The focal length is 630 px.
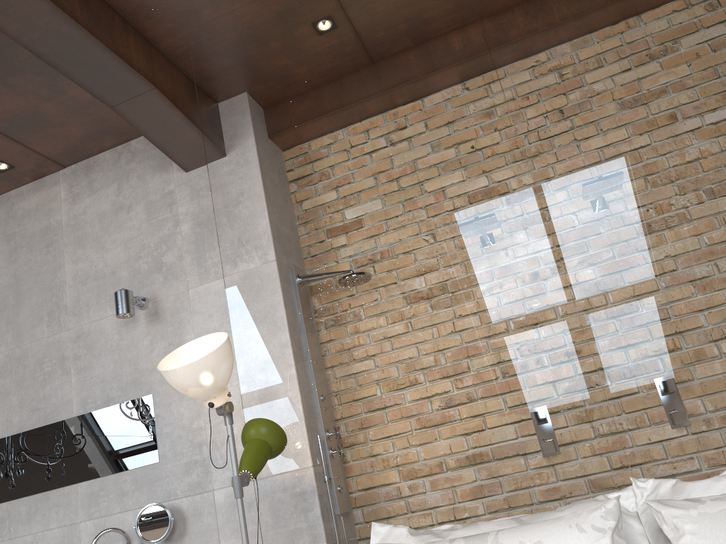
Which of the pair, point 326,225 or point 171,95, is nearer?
point 326,225

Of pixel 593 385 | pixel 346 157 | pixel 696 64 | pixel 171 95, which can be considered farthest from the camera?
pixel 171 95

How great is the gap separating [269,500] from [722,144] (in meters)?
2.19

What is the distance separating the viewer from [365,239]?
266 centimetres

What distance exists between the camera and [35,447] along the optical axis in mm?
3727

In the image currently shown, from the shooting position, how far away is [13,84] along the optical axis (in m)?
3.41

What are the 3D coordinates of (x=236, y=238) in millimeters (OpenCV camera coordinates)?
(-580, -154, 2879)

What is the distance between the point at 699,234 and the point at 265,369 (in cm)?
175

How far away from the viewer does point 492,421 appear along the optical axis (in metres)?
2.31

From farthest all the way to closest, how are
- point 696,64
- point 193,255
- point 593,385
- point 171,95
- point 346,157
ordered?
1. point 193,255
2. point 171,95
3. point 346,157
4. point 696,64
5. point 593,385

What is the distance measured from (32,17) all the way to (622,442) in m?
2.86

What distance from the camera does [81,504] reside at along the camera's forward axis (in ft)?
11.6

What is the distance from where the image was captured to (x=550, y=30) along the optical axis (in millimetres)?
2624

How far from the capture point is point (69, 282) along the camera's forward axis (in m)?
3.96

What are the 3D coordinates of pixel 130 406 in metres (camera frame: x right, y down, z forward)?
(-1.32, 0.77, 3.58)

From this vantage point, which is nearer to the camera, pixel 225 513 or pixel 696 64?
pixel 696 64

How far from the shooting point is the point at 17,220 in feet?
14.0

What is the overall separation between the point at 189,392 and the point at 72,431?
6.50 feet

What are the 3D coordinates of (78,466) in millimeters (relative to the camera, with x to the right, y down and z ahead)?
(-1628, 1113, 3597)

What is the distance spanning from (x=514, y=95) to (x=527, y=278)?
0.79 m

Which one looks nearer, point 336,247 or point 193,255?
point 336,247

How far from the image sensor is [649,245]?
2284 millimetres

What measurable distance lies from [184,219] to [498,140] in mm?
2046
